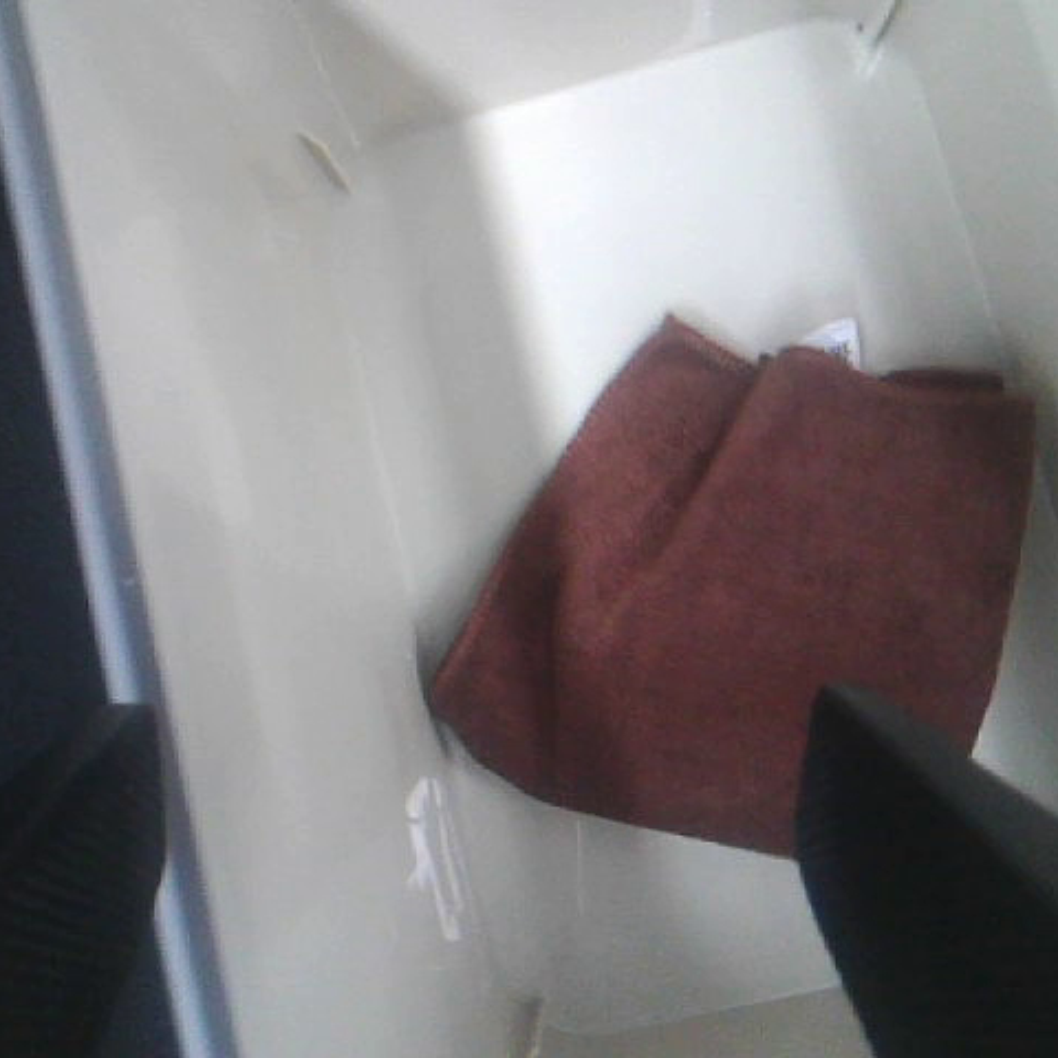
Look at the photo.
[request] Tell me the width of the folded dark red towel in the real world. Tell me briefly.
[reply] The real width of the folded dark red towel is roughly 153mm.
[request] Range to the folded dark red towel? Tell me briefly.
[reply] Looking through the camera, the folded dark red towel is about 340mm away.
